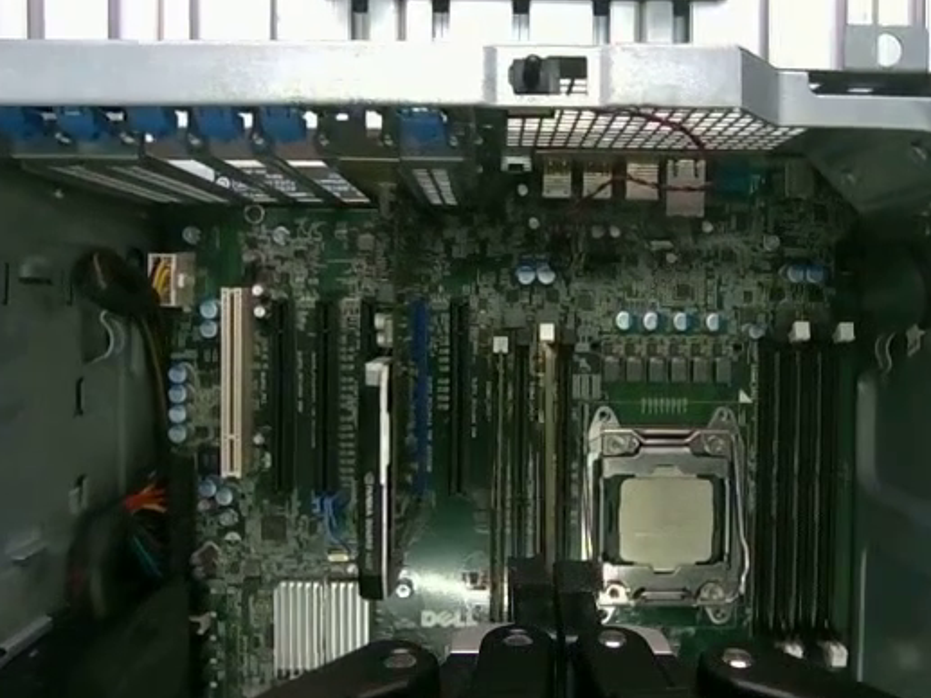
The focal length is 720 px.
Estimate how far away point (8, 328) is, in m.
0.231
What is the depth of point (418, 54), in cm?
18.1
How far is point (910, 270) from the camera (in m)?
0.293
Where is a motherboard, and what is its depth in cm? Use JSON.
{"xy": [602, 432], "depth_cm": 33.1}
